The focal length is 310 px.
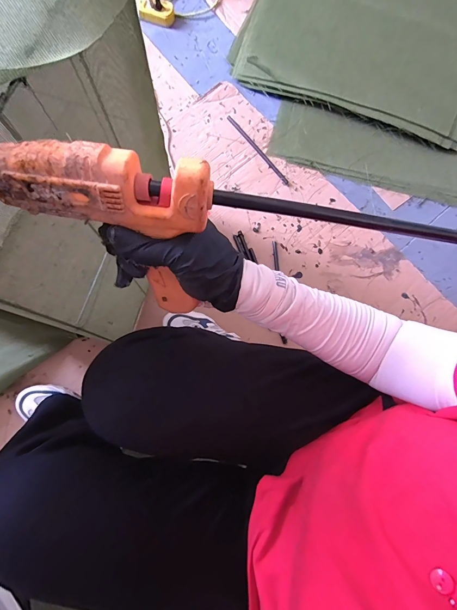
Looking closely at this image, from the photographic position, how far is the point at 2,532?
276mm

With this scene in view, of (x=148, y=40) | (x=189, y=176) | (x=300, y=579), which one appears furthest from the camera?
(x=148, y=40)

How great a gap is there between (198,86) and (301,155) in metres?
0.382

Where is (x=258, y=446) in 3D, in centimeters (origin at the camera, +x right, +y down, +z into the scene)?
(3.6, 17.0, 37.1)

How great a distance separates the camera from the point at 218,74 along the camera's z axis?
938mm

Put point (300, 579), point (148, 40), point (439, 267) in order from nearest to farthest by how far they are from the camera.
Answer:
point (300, 579), point (439, 267), point (148, 40)

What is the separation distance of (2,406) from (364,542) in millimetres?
803

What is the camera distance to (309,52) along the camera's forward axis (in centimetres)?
87.4

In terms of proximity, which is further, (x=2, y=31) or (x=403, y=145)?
(x=403, y=145)

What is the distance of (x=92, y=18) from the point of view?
0.899 feet

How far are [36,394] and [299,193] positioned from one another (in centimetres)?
83.2

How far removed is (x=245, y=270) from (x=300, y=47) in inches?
36.97

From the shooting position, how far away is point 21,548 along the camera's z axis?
282 millimetres

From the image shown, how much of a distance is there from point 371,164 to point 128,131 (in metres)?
0.681

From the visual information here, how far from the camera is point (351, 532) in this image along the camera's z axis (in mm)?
233

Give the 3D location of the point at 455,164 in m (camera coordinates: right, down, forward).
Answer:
(0.660, -0.409, 0.897)

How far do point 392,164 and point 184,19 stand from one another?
802mm

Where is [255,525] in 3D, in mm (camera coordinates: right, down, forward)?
(30, 242, 339)

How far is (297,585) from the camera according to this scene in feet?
0.772

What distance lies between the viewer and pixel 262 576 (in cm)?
32.3

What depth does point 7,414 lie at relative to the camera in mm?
714

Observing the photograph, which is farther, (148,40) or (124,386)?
(148,40)

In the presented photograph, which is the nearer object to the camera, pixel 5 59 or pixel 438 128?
pixel 5 59
